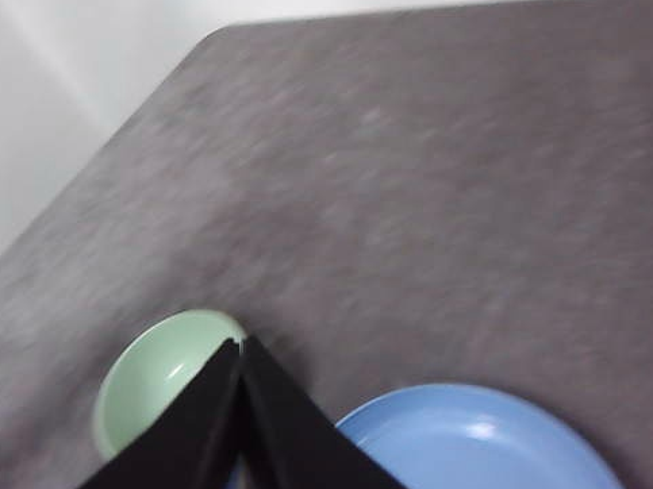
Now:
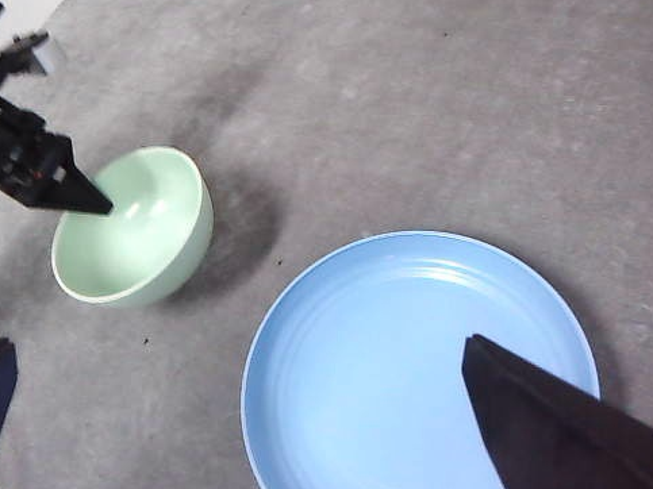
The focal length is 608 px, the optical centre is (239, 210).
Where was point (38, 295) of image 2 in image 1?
[71, 433]
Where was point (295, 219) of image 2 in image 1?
[328, 364]
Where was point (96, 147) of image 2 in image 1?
[132, 284]
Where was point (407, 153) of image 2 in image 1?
[436, 300]
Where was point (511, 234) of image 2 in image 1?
[546, 388]
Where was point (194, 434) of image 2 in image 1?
out of view
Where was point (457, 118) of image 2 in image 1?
[482, 267]
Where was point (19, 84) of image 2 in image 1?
[58, 221]
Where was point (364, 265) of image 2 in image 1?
[400, 417]
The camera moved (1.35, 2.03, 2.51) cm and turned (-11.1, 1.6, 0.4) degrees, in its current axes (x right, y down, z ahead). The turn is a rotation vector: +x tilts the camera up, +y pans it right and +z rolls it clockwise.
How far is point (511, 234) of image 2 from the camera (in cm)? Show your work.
In image 1: (546, 388)
Lens distortion: small
With the camera's turn undone = (546, 388) rotated by (11.1, -1.6, -0.4) degrees = (515, 262)
Shift in y = 262 − 234 = 28 px
Pixels from centre = 262 − 210 = 52 px
Depth = (focal length × move down − pixels from centre × move ahead) / shift = (608 × 2.03 − 52 × 2.51) / 28 = (1234.24 − 130.52) / 28 = 1103.72 / 28 = 39.4 cm
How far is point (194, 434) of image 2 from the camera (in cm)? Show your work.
In image 1: out of view, so can't triangulate
Depth by eye ≈ 41.7 cm
